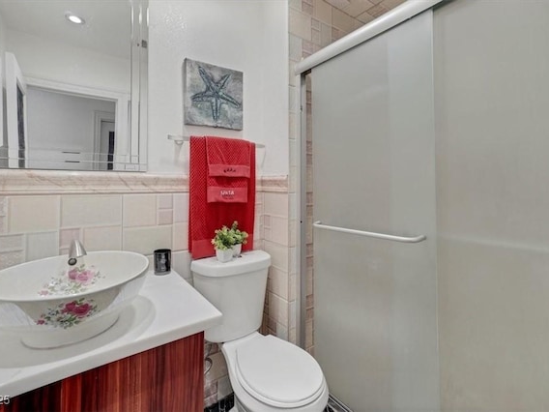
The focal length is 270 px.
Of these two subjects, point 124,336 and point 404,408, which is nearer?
point 124,336

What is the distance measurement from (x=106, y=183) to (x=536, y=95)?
1.58 m

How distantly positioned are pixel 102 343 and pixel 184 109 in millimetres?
1112

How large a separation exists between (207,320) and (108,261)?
0.51m

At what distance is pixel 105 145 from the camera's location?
3.89 ft

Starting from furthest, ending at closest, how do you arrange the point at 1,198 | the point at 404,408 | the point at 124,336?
1. the point at 404,408
2. the point at 1,198
3. the point at 124,336

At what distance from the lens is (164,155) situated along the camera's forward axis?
1.33m

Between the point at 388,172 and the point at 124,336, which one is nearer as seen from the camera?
the point at 124,336

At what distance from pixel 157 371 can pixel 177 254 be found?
0.69m

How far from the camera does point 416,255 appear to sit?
108 centimetres

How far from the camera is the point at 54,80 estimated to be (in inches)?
42.4

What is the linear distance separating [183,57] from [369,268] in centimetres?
140

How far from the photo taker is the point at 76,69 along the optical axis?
1.13 metres

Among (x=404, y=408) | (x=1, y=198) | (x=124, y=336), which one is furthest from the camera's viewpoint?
(x=404, y=408)

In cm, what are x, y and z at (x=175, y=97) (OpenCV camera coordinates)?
(-51, -56, 137)

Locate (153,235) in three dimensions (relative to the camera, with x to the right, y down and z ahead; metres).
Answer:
(-0.59, 0.14, 1.29)

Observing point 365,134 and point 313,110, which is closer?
point 365,134

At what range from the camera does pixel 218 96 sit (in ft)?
4.89

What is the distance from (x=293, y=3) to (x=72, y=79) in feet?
3.88

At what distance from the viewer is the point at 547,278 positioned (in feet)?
2.83

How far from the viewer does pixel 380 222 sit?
1.18 m

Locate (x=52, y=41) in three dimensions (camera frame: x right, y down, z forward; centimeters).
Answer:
(-92, -68, 108)

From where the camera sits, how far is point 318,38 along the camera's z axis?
64.2 inches
